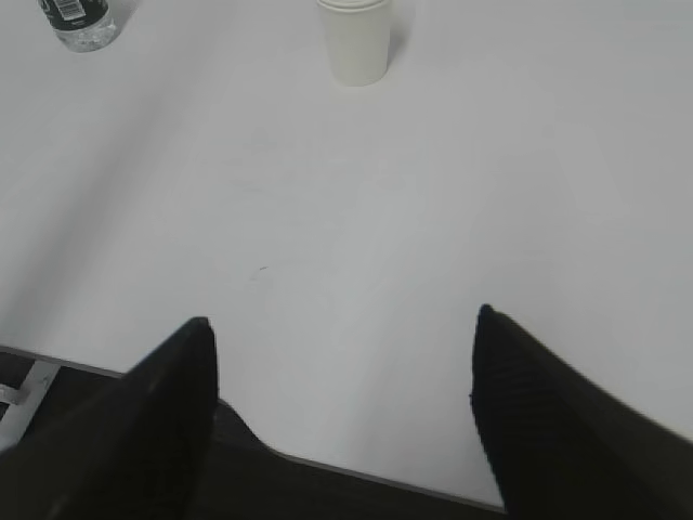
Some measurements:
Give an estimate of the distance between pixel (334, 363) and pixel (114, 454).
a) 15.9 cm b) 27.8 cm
b) 27.8 cm
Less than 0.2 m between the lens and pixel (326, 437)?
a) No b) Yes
a) No
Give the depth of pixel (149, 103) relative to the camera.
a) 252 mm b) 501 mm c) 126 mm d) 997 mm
b) 501 mm
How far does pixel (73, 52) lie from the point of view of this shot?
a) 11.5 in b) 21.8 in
b) 21.8 in
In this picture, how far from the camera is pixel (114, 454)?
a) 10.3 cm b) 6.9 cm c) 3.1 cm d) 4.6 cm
b) 6.9 cm
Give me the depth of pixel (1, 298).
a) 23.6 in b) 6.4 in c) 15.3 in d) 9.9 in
c) 15.3 in
